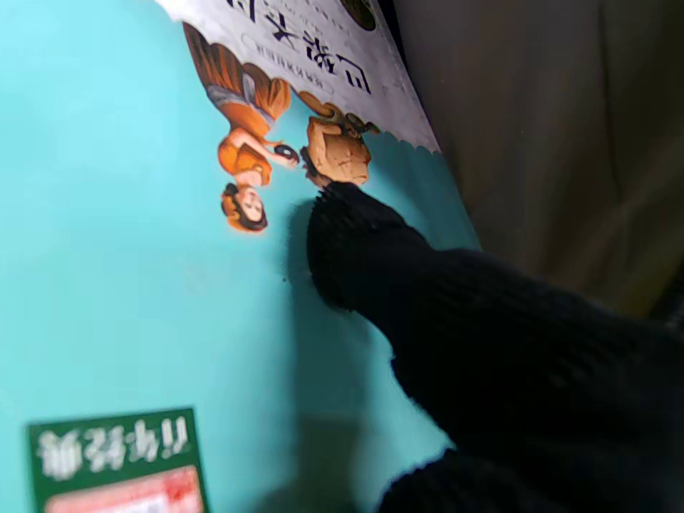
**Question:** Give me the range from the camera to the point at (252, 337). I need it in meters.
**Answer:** about 0.091 meters

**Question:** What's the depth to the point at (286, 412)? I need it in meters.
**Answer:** about 0.090 meters

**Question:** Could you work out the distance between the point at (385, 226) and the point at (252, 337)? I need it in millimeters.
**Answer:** about 41 millimeters

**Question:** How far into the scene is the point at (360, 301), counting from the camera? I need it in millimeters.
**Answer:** about 88 millimeters

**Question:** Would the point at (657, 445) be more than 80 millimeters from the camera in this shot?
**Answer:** no

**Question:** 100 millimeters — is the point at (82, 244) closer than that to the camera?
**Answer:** yes

